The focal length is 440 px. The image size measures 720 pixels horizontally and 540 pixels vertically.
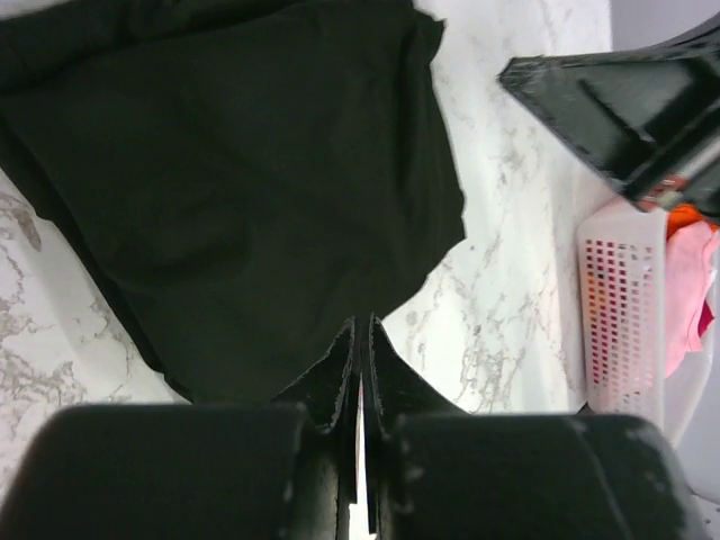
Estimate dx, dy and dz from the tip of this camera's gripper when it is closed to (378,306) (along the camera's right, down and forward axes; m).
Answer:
(0.010, 0.006, 0.163)

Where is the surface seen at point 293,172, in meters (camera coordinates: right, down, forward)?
(-0.042, -0.057, 0.254)

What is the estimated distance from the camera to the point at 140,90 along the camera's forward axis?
0.653ft

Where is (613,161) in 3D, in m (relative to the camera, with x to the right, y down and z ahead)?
(0.121, -0.054, 0.215)

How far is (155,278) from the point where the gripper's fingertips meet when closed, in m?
0.114

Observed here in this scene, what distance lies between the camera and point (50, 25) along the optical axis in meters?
0.181

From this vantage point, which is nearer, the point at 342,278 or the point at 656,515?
the point at 656,515

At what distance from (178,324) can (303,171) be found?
110 millimetres

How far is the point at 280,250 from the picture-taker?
0.852 ft

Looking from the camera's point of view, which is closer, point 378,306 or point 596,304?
point 378,306

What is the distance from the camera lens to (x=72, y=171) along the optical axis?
0.180 meters

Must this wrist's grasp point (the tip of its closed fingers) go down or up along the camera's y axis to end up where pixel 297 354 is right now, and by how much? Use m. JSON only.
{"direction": "down", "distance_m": 0.033}

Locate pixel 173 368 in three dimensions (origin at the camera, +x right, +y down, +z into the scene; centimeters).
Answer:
(-10.3, 5.2, 23.4)

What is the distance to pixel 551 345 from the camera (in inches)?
21.31

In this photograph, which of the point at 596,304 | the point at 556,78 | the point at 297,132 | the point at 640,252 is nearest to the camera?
the point at 556,78

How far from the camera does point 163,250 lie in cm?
21.1

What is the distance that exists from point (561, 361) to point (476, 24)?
408 millimetres

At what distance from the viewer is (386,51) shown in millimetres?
287

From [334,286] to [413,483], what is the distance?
25.7 cm

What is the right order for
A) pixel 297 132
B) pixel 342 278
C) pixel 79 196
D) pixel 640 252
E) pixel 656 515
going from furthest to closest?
1. pixel 640 252
2. pixel 342 278
3. pixel 297 132
4. pixel 79 196
5. pixel 656 515

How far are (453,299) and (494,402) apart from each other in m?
0.143

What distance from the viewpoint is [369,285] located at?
30.3 cm

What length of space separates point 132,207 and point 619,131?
233mm

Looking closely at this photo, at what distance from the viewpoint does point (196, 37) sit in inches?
8.08

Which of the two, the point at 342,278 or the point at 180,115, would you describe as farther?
the point at 342,278

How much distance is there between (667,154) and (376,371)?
0.620 ft

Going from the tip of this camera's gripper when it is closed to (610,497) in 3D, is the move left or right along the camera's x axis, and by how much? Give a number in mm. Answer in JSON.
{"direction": "right", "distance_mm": 18}
